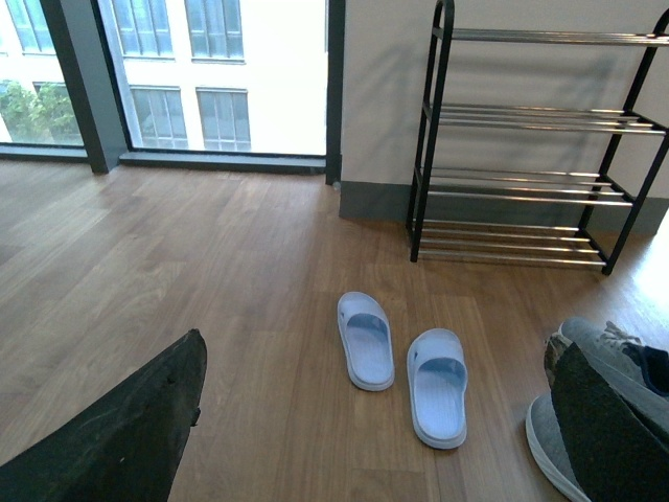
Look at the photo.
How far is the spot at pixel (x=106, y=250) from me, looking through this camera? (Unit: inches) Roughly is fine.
43 inches
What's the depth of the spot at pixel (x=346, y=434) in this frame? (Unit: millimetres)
647 millimetres
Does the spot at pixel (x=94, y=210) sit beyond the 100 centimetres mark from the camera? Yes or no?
yes
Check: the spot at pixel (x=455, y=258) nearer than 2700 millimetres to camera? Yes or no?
yes
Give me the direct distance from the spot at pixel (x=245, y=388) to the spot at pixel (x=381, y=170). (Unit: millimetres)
753 millimetres
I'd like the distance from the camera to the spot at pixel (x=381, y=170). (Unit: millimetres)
1222 millimetres
